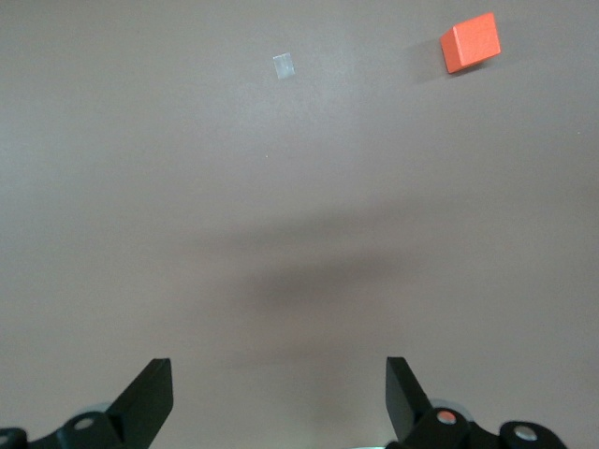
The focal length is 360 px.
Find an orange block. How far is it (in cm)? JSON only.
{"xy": [471, 42], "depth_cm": 44.0}
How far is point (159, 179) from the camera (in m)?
0.53
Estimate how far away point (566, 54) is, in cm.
48.0
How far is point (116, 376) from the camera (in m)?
0.61
